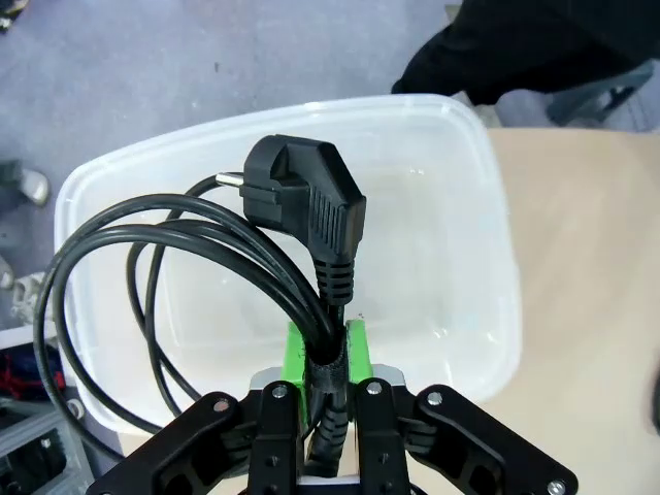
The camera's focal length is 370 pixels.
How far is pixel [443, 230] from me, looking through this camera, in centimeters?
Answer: 32.1cm
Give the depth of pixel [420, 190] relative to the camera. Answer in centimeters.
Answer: 32.9cm
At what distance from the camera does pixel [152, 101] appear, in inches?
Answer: 50.5in
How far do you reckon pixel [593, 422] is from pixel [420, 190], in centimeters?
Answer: 34.4cm
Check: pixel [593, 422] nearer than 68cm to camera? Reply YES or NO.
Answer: YES
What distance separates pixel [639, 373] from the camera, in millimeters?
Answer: 328mm
